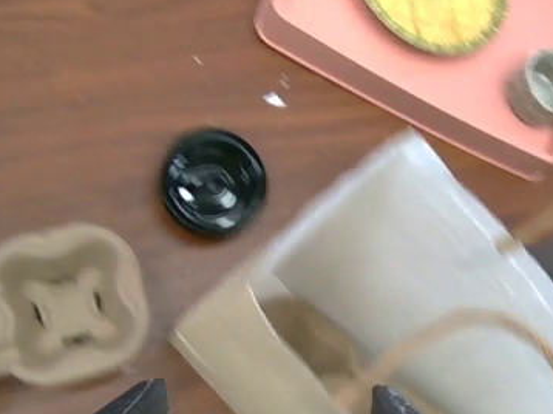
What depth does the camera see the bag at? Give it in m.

The bag sits about 0.388 meters away.

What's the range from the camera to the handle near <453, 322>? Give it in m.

The handle near <453, 322> sits about 0.366 meters away.

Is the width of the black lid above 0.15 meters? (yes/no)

no

